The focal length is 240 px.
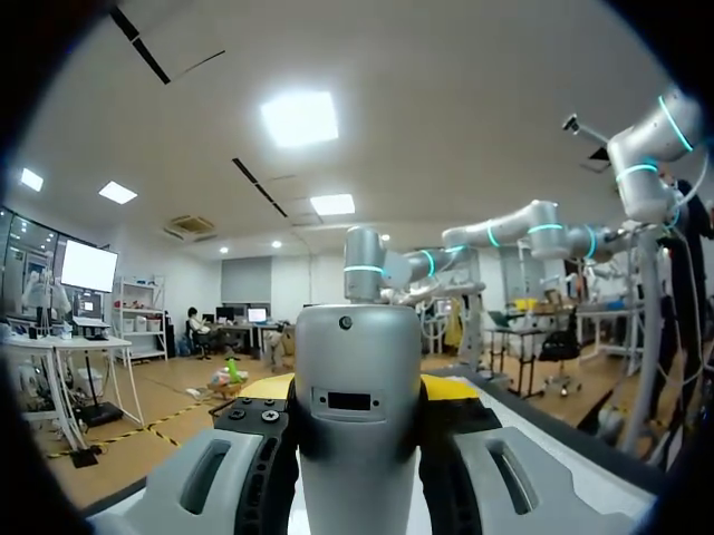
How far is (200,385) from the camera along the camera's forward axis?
238.8cm

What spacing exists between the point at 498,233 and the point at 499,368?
2485mm

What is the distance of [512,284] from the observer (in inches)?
173.90

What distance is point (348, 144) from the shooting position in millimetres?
2136

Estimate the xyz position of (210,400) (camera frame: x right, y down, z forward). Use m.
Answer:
(-1.700, 1.399, 1.963)

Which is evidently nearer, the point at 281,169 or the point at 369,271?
the point at 369,271

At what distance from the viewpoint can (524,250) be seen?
14.427 feet

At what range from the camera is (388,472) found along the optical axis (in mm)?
66

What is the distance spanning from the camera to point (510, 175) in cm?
253.9

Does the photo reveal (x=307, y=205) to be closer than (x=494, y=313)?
No

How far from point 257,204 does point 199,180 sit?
1051 millimetres

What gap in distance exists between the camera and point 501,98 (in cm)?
134.2

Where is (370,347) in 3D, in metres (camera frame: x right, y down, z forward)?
(0.003, 0.023, 0.075)

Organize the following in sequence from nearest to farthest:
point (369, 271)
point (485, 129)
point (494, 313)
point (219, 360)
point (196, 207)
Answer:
point (369, 271), point (485, 129), point (494, 313), point (196, 207), point (219, 360)

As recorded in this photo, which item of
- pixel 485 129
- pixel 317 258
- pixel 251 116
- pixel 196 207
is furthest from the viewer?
pixel 317 258

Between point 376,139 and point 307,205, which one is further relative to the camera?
point 307,205

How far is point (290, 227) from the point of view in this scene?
4194mm

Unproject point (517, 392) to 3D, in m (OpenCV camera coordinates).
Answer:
(1.494, 1.135, 1.719)

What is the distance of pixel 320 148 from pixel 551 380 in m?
3.528

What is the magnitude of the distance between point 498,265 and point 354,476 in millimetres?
5452

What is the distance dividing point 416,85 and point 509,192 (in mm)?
2451

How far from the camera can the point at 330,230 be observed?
428.9 cm

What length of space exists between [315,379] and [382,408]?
25 mm
